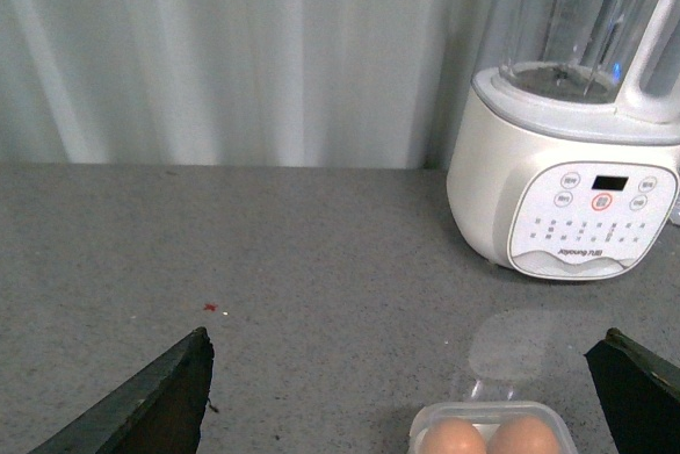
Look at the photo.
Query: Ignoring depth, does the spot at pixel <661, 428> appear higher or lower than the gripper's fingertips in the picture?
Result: In the picture, the spot at pixel <661, 428> appears lower than the gripper's fingertips.
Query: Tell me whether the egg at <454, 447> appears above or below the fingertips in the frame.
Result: The egg at <454, 447> appears below the fingertips in the frame.
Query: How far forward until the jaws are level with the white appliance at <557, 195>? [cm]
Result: Estimated 32.2 cm.
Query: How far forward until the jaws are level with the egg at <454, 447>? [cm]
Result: Estimated 10.3 cm.
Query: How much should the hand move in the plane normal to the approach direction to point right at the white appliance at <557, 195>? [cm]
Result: Shift 17.8 cm right and 10.4 cm down.
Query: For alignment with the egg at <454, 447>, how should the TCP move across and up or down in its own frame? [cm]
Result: Move 4.9 cm right and 17.4 cm down.
